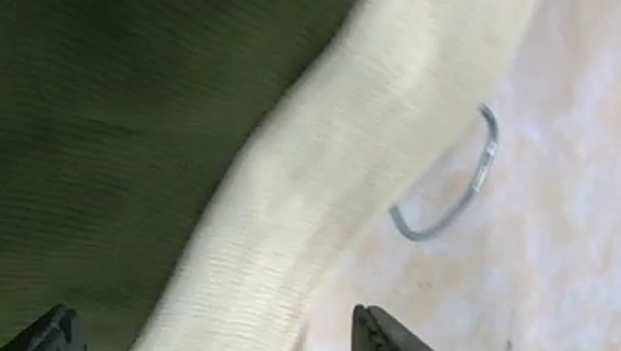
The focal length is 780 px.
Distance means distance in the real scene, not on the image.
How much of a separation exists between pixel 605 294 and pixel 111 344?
0.292 m

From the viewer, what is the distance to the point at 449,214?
0.994 feet

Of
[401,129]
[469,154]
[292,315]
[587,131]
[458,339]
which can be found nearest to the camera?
[401,129]

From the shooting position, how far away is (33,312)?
173 mm

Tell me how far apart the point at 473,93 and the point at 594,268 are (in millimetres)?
258

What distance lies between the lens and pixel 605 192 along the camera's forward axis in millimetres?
383

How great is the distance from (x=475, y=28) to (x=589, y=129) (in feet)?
0.707

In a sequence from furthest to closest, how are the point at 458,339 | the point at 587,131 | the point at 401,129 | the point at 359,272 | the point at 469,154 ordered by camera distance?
the point at 587,131, the point at 458,339, the point at 469,154, the point at 359,272, the point at 401,129

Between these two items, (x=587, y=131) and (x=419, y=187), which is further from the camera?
(x=587, y=131)

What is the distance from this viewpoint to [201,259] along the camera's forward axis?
17.9 cm

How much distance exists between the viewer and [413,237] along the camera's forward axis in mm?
290

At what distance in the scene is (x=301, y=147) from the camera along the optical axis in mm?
173

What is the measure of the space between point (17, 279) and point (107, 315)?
0.092 ft

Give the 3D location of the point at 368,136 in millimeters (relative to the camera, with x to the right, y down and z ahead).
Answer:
(12, -8, 171)

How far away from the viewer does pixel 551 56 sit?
325 mm

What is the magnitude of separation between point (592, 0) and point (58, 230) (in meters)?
0.253

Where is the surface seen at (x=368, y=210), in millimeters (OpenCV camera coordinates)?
(13, 8, 181)

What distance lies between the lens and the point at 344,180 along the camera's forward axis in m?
0.176

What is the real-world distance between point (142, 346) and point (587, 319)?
0.907ft

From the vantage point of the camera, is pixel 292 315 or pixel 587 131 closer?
pixel 292 315

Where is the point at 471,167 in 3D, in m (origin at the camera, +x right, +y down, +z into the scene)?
(0.060, -0.003, 0.306)

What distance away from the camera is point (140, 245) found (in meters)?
0.182

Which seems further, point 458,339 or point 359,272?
point 458,339
